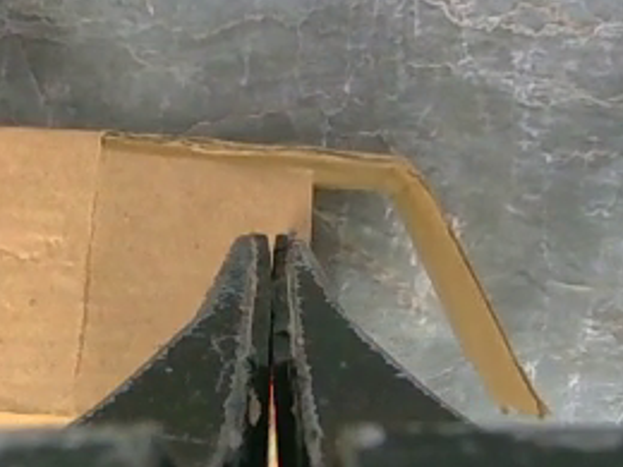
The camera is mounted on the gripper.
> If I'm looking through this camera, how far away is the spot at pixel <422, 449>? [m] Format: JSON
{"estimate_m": 0.035}
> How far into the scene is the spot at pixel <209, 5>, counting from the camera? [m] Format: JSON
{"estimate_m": 0.247}
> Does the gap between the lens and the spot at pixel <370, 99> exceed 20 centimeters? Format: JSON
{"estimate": true}
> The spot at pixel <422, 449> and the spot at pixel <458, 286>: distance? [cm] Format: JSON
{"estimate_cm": 22.6}
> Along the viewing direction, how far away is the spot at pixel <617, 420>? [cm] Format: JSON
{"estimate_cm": 26.3}
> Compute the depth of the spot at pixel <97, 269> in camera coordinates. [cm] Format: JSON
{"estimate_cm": 16.1}
